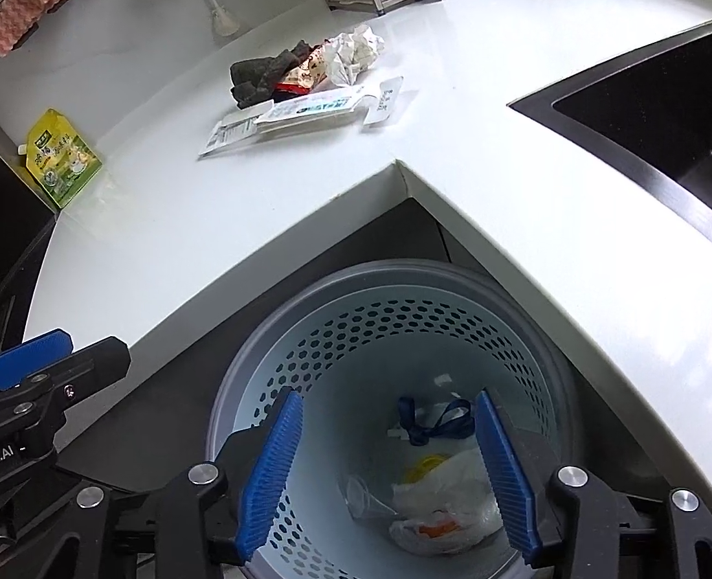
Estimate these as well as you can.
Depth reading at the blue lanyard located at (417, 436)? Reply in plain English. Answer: Maybe 46.0 centimetres.
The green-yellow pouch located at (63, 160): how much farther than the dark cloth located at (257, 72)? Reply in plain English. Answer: Around 21.3 centimetres deeper.
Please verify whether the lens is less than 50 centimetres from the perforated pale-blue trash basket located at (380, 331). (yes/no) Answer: Yes.
